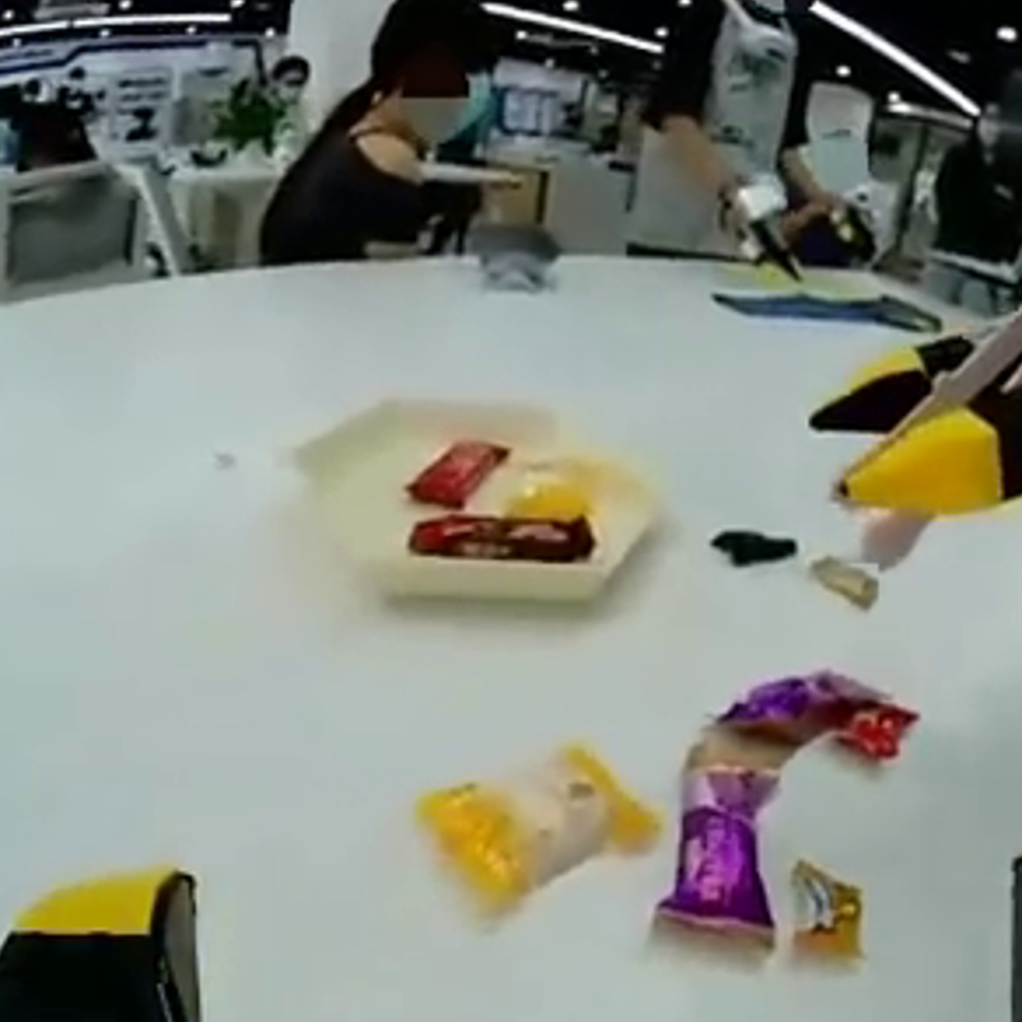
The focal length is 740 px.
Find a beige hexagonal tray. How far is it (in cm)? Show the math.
Location: (355, 470)
Edges: (311, 494), (661, 508)
Size in the image = √((661 - 311)² + (508 - 494)²) = 350 px
Physical size ≈ 19.9 cm
Distance from the camera = focal length · physical size / size in the image = 740 · 19.9 / 350 = 42.1 cm
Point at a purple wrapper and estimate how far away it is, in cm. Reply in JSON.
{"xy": [722, 890], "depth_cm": 21.9}
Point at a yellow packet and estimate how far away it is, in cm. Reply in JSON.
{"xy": [512, 831], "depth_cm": 22.7}
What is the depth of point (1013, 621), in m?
0.418
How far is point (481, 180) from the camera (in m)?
3.276
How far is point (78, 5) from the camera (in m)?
3.796
